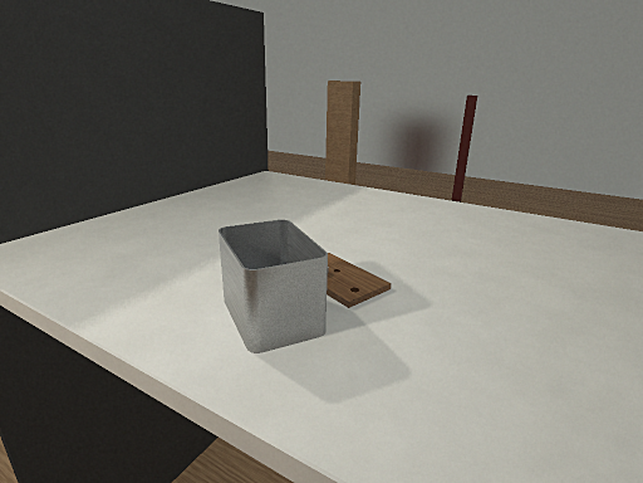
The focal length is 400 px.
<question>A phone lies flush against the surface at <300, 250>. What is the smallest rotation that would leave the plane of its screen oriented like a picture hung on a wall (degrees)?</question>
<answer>0</answer>
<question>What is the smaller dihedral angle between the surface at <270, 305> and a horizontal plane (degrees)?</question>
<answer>90</answer>
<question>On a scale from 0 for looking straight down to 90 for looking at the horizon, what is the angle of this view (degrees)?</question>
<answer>68</answer>
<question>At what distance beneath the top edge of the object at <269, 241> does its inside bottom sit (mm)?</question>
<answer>90</answer>
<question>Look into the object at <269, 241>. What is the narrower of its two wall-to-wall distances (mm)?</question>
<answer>84</answer>
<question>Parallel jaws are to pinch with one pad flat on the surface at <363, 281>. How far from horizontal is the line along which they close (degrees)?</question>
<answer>90</answer>
